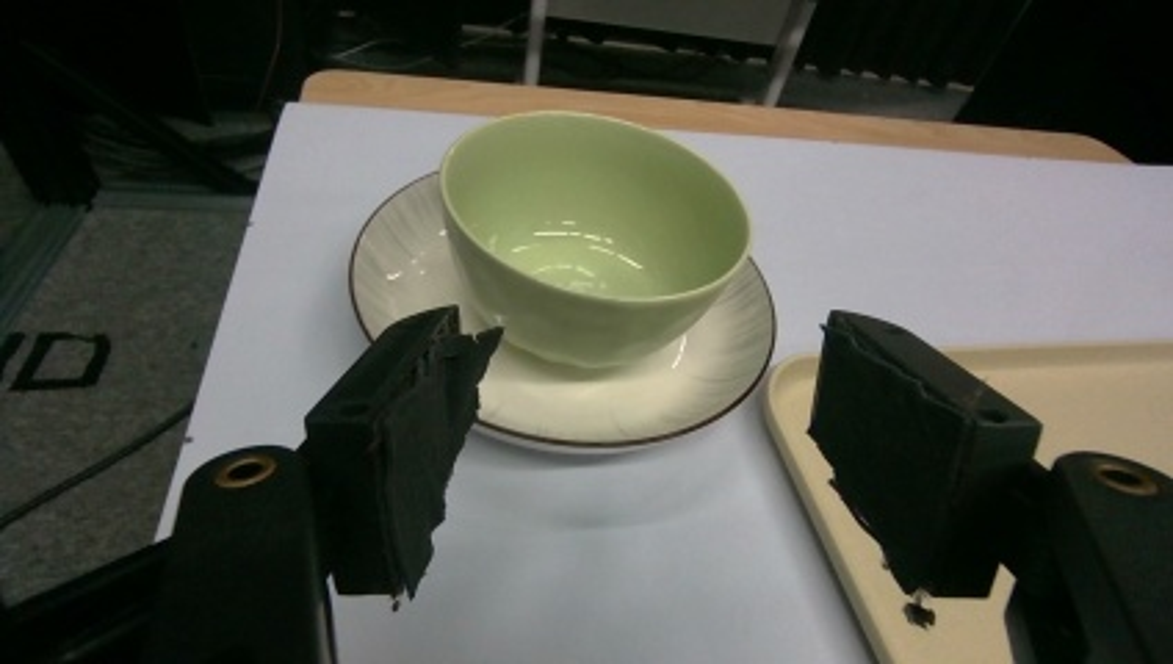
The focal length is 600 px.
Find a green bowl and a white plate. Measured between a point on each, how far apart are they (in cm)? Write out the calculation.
Green bowl: at (596, 219), depth ≈ 29.0 cm
White plate: at (554, 408), depth ≈ 23.8 cm
Gap in the image plane ≈ 8.6 cm
Depth gap = 29.0 - 23.8 = 5.2 cm
Straight-line distance = sqrt(gap in the image plane^2 + depth gap^2) = sqrt(8.6^2 + 5.2^2) = 10.0 cm
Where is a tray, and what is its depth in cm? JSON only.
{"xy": [1094, 388], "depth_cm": 31.4}
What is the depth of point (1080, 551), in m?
0.06
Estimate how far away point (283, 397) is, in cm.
22.9
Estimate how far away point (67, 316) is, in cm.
97.7
